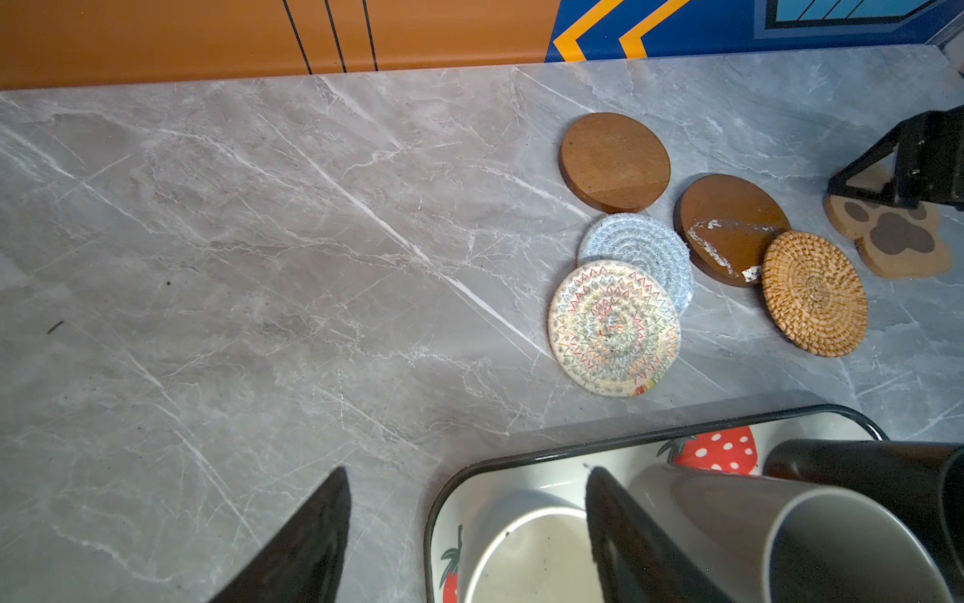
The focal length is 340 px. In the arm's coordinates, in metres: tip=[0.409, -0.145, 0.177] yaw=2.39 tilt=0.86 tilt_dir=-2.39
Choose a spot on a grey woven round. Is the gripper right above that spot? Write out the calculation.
Grey woven round: pixel (634, 239)
Where the gripper would land: (448, 463)
Error right in the image: about 0.168 m
Error up in the image: about 0.172 m
Image right, in the arm's axes = (cos(yaw), sin(yaw)) = (cos(2.39), sin(2.39)) = (-0.731, 0.683)
Image up, in the arm's axes = (-sin(yaw), cos(yaw)) = (-0.683, -0.731)
Move = error right * image right + error up * image up = 0.168 * (-0.731, 0.683) + 0.172 * (-0.683, -0.731) = (-0.240, -0.011) m
New position = tip + move = (0.409, -0.145) + (-0.240, -0.011) = (0.169, -0.156) m
Distance to move = sqrt((-0.240)^2 + (-0.011)^2) = 0.240 m
Lined up (within 0.02 m)? 0.240 >= 0.02, so no
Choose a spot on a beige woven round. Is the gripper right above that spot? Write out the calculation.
Beige woven round: pixel (815, 294)
Where the gripper would land: (448, 463)
Error right in the image: about 0.325 m
Error up in the image: about 0.124 m
Image right, in the arm's axes = (cos(yaw), sin(yaw)) = (cos(2.39), sin(2.39)) = (-0.731, 0.683)
Image up, in the arm's axes = (-sin(yaw), cos(yaw)) = (-0.683, -0.731)
Move = error right * image right + error up * image up = 0.325 * (-0.731, 0.683) + 0.124 * (-0.683, -0.731) = (-0.322, 0.131) m
New position = tip + move = (0.409, -0.145) + (-0.322, 0.131) = (0.087, -0.014) m
Distance to move = sqrt((-0.322)^2 + 0.131^2) = 0.348 m
Lined up (within 0.02 m)? 0.348 >= 0.02, so no
